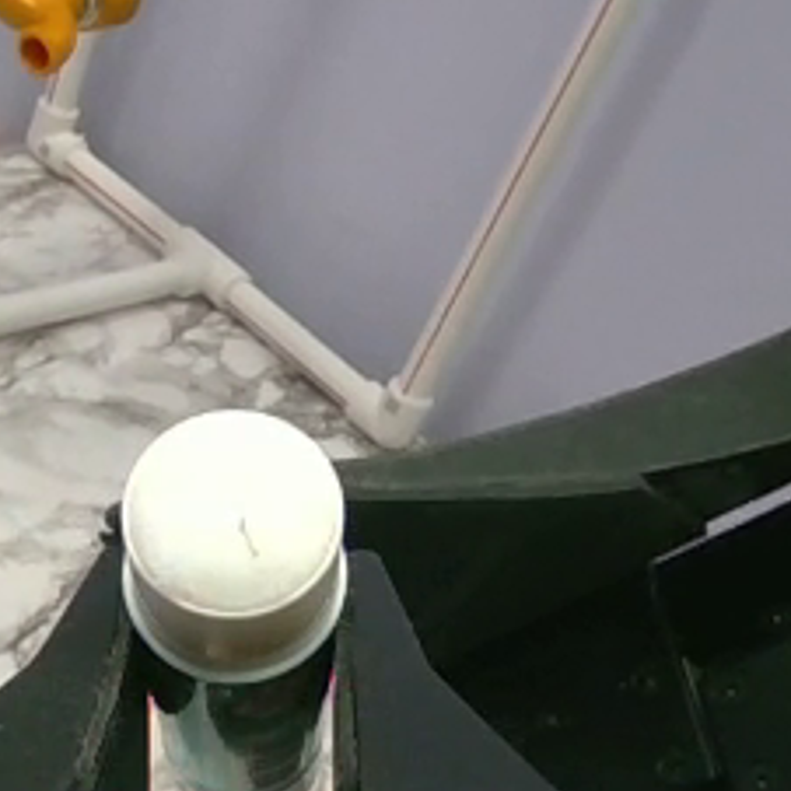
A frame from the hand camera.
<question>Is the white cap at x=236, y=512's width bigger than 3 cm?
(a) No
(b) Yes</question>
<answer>(a)</answer>
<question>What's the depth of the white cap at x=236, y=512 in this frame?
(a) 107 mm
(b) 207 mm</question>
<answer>(a)</answer>
